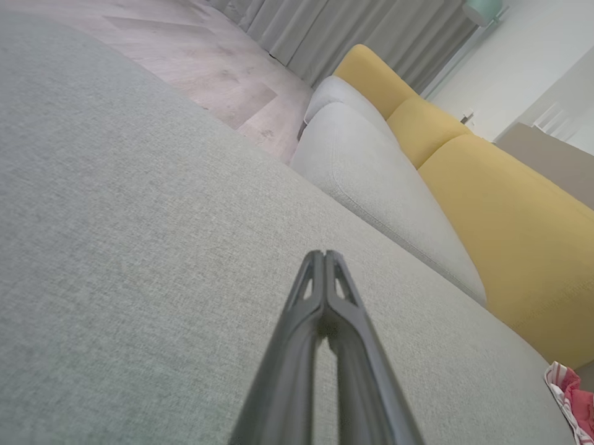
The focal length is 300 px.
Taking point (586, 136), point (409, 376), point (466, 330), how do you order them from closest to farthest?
point (409, 376) → point (466, 330) → point (586, 136)

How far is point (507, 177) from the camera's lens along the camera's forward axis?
3.364ft

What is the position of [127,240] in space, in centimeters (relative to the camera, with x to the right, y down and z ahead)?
(-9.6, 1.0, 17.8)

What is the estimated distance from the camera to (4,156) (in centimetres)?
17.2

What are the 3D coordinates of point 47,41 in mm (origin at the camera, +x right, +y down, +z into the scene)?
(-232, -169, 294)

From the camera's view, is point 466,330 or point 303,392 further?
point 466,330

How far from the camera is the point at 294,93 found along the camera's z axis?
267.4 centimetres

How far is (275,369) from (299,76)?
3714mm

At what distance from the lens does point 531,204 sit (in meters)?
0.863

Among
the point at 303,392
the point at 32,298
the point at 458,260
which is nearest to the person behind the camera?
the point at 303,392

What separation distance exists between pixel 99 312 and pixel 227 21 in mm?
3590

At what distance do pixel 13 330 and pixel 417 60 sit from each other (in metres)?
3.806

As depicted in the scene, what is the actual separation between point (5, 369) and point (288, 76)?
321.2 centimetres

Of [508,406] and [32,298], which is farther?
[508,406]

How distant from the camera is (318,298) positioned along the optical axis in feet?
0.262

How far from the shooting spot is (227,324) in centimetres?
17.6

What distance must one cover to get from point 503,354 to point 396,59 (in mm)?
3499

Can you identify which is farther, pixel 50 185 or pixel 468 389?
pixel 468 389

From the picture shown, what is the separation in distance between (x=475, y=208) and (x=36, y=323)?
3.960 ft

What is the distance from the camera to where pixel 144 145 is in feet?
0.824

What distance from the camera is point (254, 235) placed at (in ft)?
0.808

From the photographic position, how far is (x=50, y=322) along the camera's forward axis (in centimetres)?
13.0

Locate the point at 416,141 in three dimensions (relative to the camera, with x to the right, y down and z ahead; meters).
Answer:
(0.729, -0.497, 1.811)
